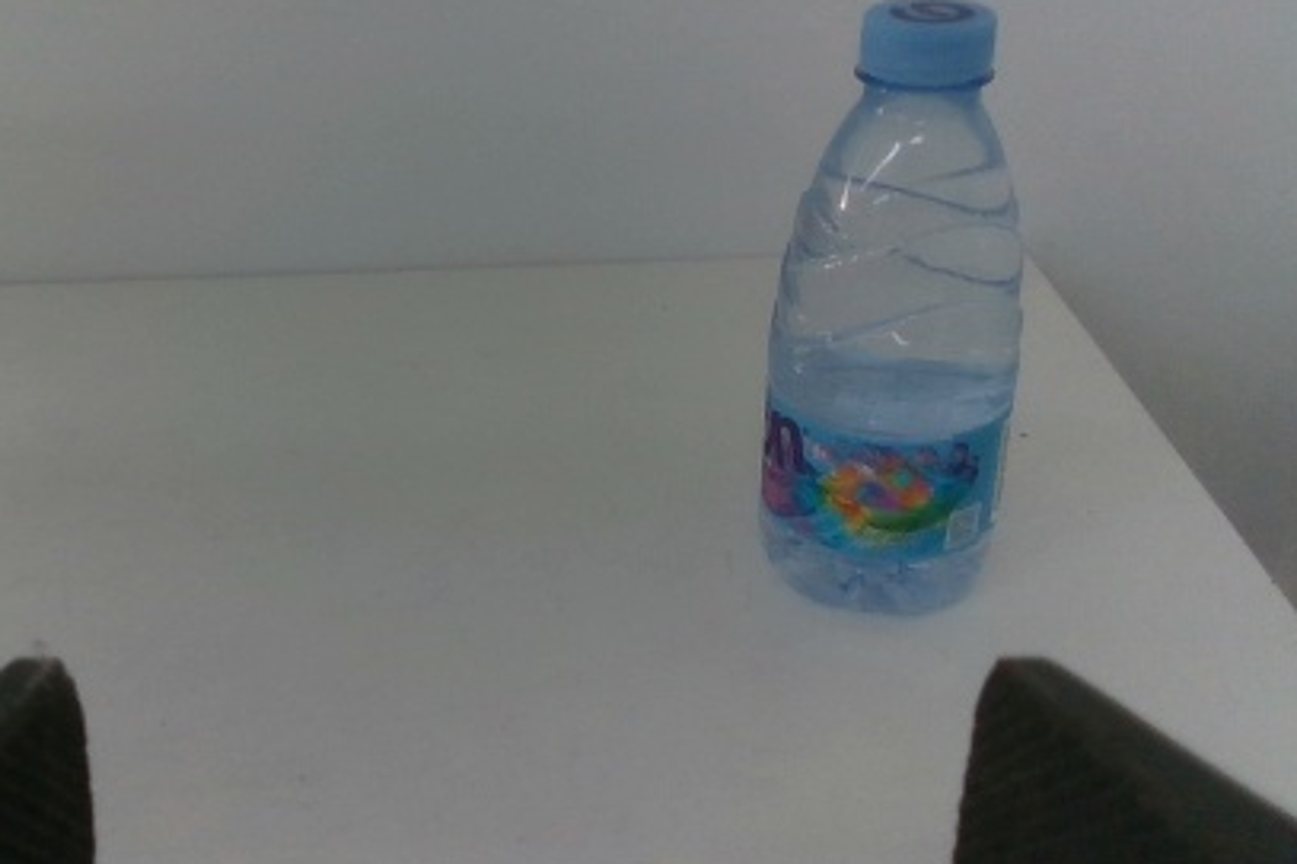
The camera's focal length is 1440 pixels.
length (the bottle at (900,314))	164 mm
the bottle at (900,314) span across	60 mm
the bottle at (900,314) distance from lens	362 mm
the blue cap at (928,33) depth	332 mm
